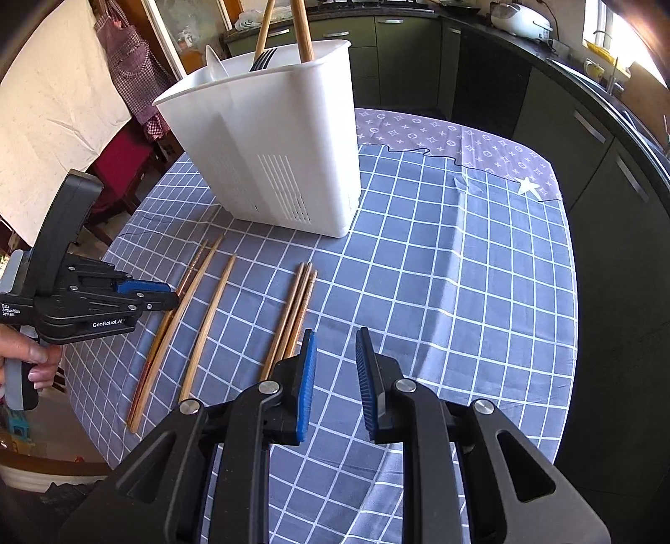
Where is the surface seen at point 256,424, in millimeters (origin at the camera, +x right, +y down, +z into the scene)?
(-22, 42, 62)

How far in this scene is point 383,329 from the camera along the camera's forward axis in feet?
0.618

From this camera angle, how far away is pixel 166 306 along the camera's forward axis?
0.207 meters

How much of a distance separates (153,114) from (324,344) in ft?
4.274

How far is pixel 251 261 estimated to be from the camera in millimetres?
234

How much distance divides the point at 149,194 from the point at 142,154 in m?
1.126

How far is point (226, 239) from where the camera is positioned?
0.830ft

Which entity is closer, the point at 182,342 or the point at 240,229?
the point at 182,342

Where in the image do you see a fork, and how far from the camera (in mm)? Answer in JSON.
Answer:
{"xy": [263, 59], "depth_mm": 128}

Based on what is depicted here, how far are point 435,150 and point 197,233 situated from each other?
11.75 inches

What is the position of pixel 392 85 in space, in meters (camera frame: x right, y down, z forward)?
(0.383, -1.230, 1.305)

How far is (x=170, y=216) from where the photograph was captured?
0.291 m

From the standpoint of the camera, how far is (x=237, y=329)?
0.674 ft

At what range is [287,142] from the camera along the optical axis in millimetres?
139

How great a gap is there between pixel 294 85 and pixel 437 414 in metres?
0.148

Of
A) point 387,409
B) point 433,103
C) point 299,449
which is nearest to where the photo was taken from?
point 387,409

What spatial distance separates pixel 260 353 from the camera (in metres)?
0.193

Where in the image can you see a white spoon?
(217,62)

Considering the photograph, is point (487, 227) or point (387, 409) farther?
point (487, 227)
